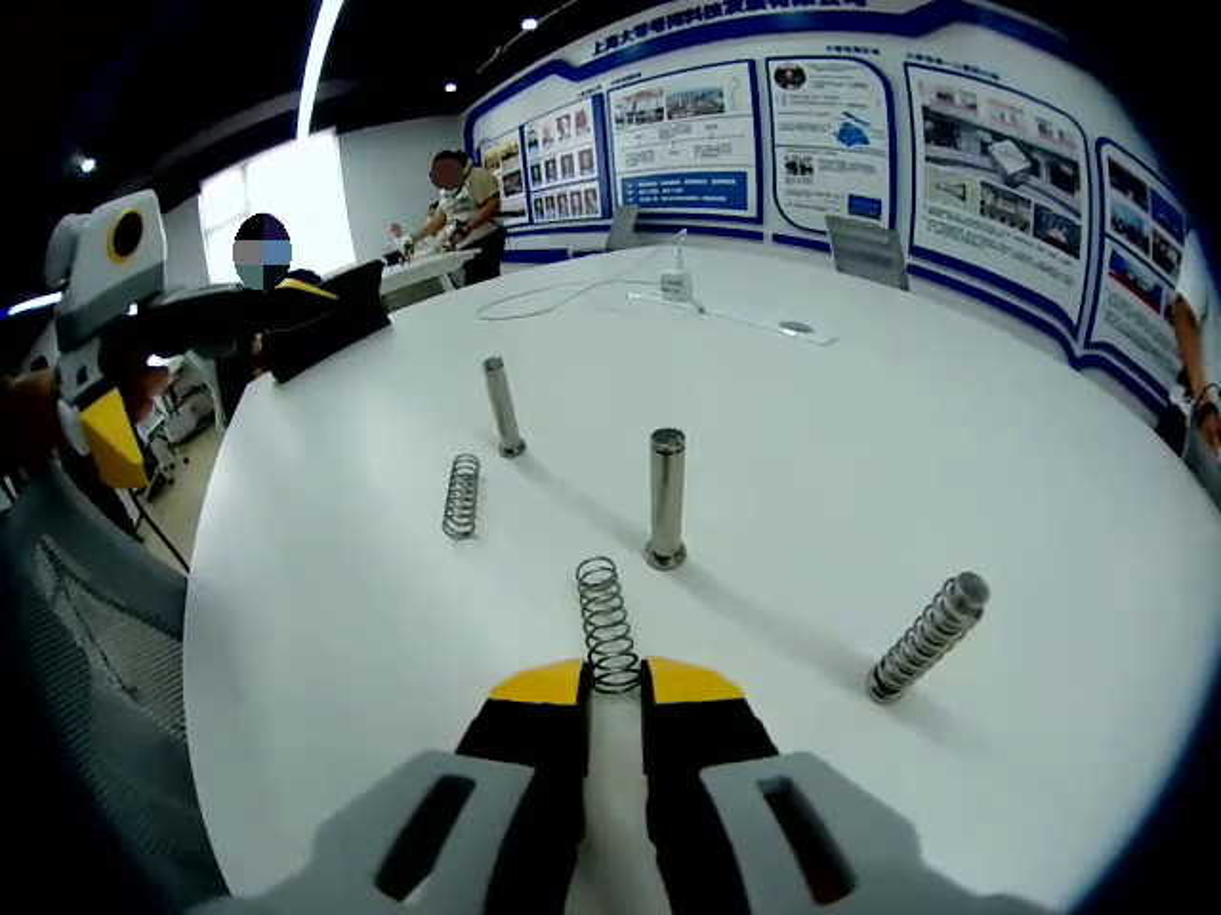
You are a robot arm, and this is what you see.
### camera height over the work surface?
It's 12.9 centimetres up.

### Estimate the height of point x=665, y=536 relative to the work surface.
Its height is 1.6 centimetres.

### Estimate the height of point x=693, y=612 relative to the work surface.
It's 0.0 centimetres up.

